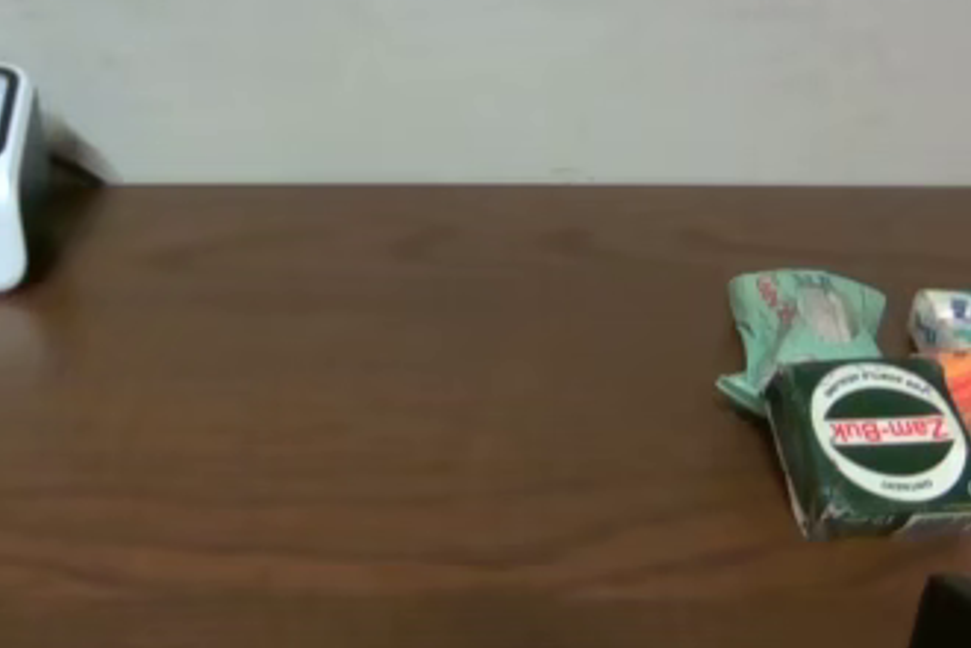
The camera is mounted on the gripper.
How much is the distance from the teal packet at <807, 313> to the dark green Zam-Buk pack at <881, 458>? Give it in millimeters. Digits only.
96
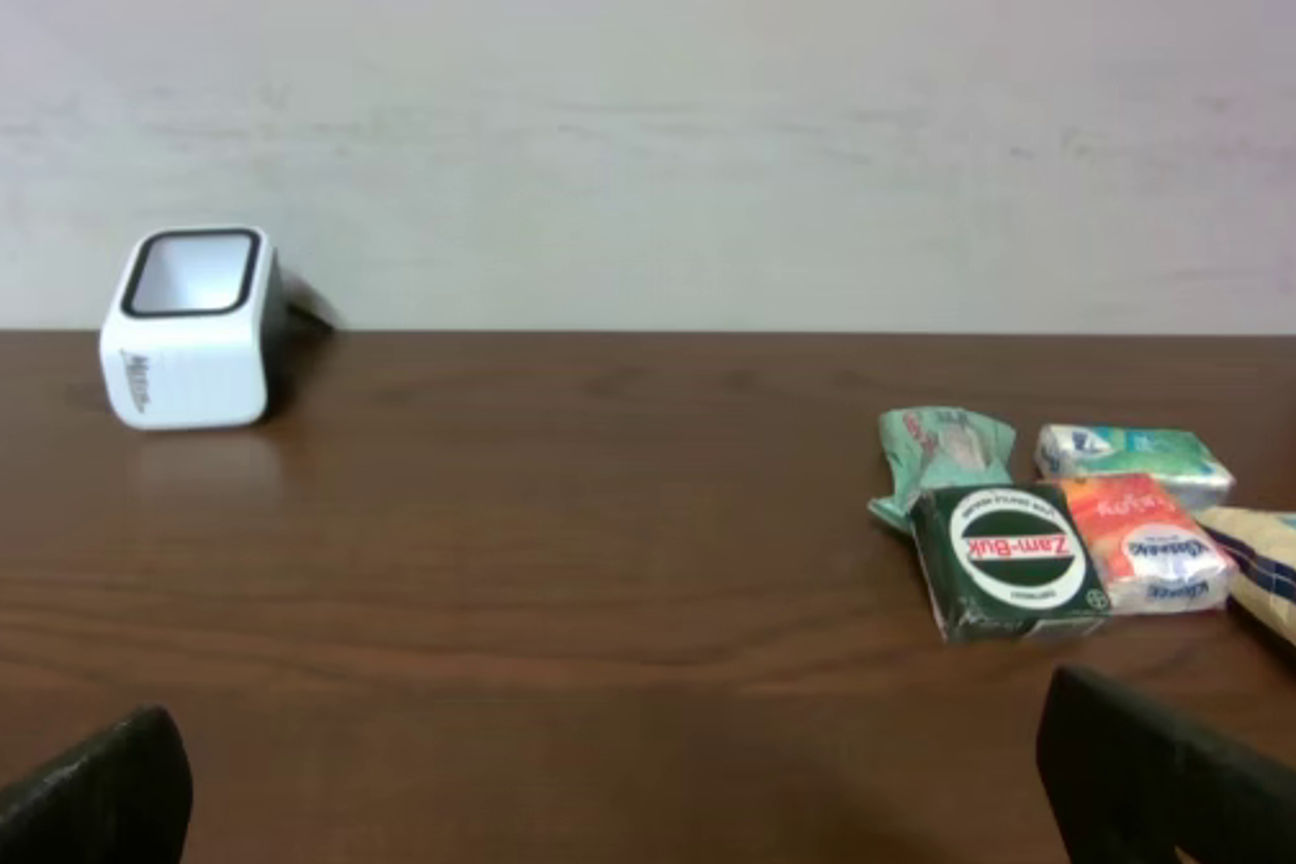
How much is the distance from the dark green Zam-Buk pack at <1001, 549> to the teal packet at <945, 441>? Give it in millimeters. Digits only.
91
